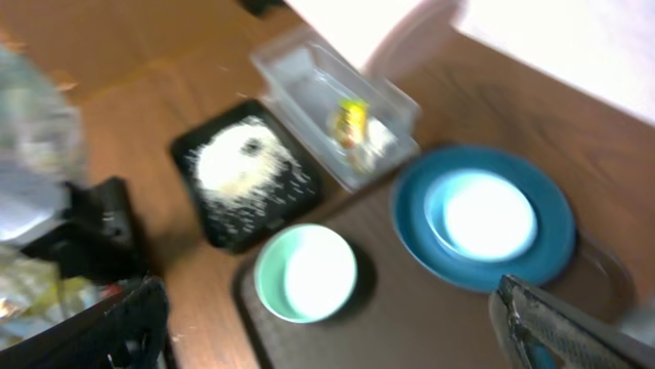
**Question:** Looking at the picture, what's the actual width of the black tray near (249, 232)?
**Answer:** 19.5 centimeters.

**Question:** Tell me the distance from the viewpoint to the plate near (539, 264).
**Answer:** 36.5 centimeters.

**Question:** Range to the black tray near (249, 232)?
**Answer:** 49.5 centimeters.

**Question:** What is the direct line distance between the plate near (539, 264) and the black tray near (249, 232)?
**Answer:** 37.4 centimeters.

